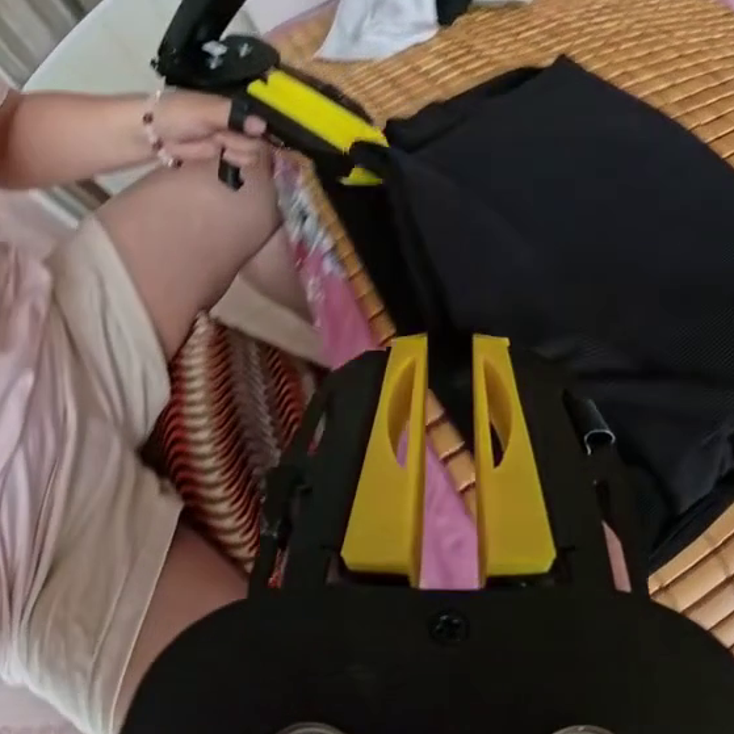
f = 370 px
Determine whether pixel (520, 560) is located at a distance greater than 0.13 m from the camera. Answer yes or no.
no
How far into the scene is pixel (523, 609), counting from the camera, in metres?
Roughly 0.04 m from the viewpoint.
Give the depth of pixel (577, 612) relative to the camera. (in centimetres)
The depth is 4 cm.
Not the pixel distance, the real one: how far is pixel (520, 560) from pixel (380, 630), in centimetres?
It comes to 3 cm.
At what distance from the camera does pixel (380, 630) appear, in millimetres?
Somewhere near 47 mm.
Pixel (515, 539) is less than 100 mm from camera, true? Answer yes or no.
yes
